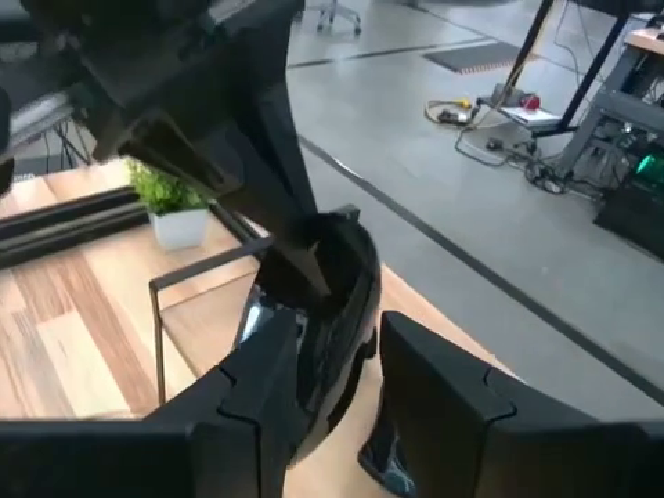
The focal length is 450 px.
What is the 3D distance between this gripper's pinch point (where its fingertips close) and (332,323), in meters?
0.034

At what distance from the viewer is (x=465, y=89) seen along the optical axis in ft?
13.550

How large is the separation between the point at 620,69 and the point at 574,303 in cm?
156.2

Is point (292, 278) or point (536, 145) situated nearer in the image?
point (292, 278)

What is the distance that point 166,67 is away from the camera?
0.392 feet

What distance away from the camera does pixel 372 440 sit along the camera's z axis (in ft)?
0.832

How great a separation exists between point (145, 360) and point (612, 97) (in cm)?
318.5

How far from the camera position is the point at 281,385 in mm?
76

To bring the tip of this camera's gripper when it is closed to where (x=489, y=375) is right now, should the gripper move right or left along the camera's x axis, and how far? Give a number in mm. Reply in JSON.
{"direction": "right", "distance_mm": 23}

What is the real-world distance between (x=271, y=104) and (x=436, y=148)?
3.146 meters

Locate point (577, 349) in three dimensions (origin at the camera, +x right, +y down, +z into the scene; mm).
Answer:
(993, 409, 1899)

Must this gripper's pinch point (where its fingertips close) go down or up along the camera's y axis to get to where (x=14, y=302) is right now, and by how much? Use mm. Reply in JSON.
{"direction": "down", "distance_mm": 40}

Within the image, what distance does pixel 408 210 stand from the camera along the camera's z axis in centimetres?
249.3

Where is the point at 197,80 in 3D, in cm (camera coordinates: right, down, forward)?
(-3.8, -4.7, 12.5)

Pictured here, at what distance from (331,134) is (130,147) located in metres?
3.006

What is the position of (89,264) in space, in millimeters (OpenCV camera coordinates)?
(-307, 20, 548)

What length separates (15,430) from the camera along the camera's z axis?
1.33 inches

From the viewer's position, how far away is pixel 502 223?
8.397ft

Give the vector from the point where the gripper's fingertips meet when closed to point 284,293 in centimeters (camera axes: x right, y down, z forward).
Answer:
(-2.0, -0.4, 5.2)

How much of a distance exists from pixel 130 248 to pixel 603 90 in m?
3.138

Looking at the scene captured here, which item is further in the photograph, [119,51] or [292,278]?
[292,278]

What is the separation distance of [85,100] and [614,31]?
11.849 ft

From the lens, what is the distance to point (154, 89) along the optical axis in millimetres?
116

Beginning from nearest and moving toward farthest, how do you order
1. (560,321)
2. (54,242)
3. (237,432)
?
(237,432) → (54,242) → (560,321)

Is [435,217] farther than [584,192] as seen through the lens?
No

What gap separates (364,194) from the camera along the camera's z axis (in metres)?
2.572

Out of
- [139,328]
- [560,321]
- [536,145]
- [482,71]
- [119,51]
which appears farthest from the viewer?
[482,71]
